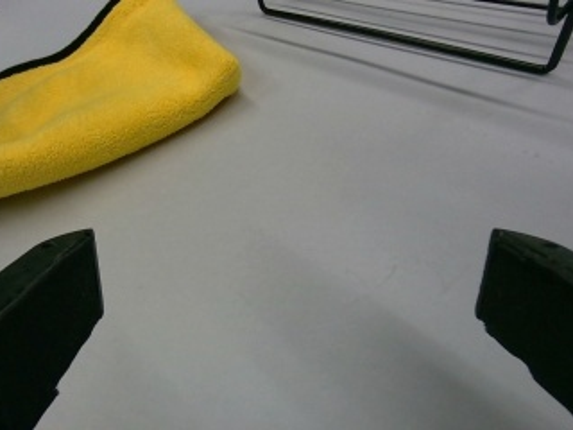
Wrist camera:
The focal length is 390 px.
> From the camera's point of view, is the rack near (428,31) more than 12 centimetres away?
Yes.
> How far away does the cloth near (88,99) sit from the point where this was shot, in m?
0.23 metres.
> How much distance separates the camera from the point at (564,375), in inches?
3 inches.
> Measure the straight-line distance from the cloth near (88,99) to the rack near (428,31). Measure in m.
0.21 metres.
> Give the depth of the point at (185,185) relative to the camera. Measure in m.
0.20 metres.
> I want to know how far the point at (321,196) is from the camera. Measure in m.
0.18 metres.
